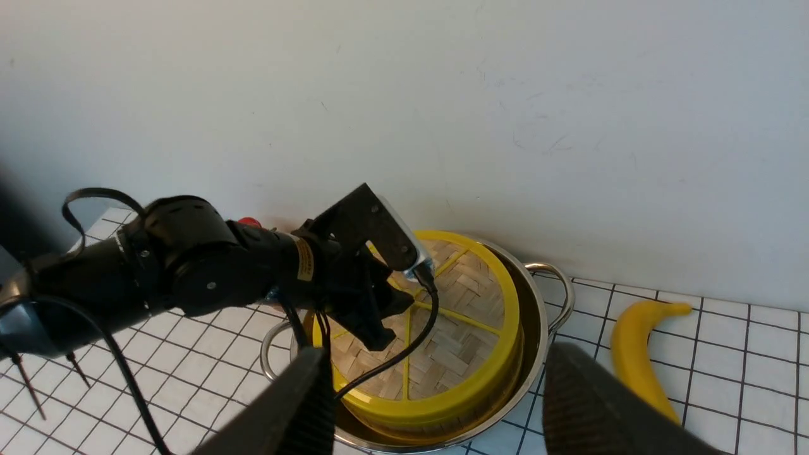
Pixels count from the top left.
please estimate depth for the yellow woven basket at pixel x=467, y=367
Approx. 55.5 cm
